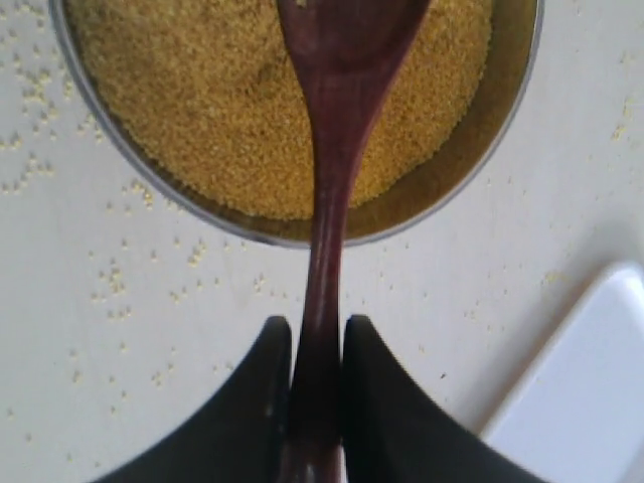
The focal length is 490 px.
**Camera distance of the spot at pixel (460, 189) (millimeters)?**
About 159mm.

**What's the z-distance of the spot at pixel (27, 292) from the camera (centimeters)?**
About 16.8cm.

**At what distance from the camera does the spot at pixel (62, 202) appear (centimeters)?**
About 16.7cm.

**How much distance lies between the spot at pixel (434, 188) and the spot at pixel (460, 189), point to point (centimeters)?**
About 0.8cm.

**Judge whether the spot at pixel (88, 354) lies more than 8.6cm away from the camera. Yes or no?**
Yes.

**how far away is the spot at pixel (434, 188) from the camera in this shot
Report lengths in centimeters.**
About 16.2cm.

